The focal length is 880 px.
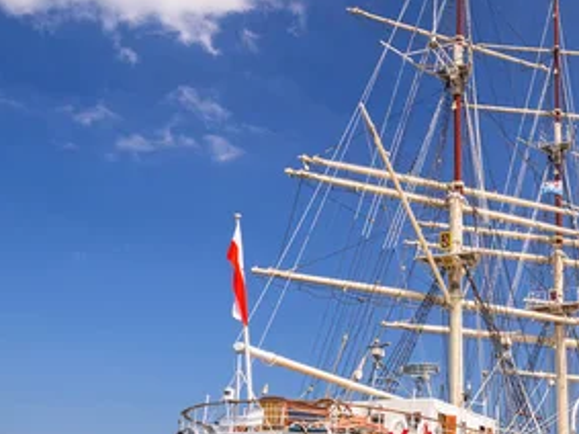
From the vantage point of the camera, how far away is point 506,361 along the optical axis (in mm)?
35519

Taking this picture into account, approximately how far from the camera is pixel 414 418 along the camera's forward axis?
82.0ft

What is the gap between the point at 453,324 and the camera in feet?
110

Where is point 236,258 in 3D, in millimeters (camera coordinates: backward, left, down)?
(-22792, 1344, 1115)

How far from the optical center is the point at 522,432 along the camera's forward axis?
1353 inches

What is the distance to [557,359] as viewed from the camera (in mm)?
47193

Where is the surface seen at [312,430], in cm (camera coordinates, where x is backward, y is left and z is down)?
(-2227, -58, 550)

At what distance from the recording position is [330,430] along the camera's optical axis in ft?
73.1

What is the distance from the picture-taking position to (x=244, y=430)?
75.7ft

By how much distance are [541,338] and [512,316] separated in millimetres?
5205

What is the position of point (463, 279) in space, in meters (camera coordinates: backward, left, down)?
(-34.96, -7.04, 2.57)

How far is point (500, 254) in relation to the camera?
39623mm

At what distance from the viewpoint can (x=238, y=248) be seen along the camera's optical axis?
22831 millimetres

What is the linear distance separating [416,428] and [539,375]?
29.9m
